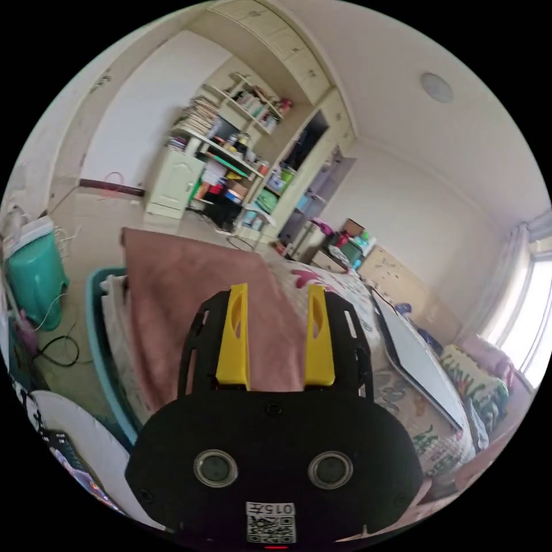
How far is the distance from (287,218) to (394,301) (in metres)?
2.355

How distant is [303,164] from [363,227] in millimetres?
1483

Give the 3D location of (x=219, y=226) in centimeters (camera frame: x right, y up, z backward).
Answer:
(-83.7, 77.9, -210.2)

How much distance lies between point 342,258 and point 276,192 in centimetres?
141.4

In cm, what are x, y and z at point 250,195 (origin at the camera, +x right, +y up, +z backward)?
(-39.8, 119.6, -204.6)

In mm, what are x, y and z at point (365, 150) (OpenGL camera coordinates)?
(1791, 2686, -2364)

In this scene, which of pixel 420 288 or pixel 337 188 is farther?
pixel 337 188

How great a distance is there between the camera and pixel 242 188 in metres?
1.939

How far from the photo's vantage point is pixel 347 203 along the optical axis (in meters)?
2.643

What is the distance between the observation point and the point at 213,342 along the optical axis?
7.5 cm

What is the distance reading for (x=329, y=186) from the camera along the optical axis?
2732mm

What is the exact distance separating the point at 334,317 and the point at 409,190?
3.552 m

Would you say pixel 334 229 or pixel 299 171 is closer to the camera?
pixel 299 171

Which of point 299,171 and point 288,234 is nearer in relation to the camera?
point 299,171

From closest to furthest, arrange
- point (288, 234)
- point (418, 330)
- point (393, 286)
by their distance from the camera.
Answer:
point (418, 330)
point (393, 286)
point (288, 234)

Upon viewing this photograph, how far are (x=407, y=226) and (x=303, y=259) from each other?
2005 mm

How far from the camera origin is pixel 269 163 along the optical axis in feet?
6.324

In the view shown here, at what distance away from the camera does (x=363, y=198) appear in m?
2.506

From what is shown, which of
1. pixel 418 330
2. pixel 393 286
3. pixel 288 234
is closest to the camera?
pixel 418 330

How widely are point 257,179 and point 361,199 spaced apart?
1909 mm

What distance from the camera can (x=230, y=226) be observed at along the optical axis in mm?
2186

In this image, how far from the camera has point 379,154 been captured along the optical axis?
2.258 metres

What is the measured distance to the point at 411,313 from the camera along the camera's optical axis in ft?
6.926
